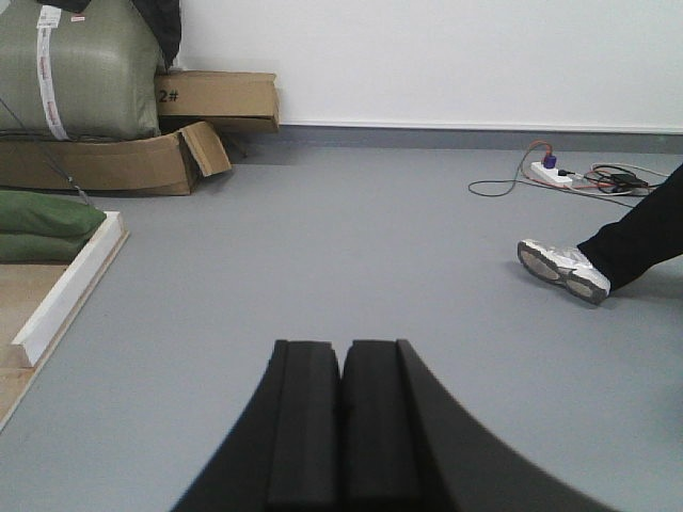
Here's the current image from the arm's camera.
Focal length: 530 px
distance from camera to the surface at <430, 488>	3 inches.
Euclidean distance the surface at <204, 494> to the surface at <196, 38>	100 inches.
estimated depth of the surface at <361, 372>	5 inches.
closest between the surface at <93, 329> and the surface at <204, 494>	The surface at <204, 494>.
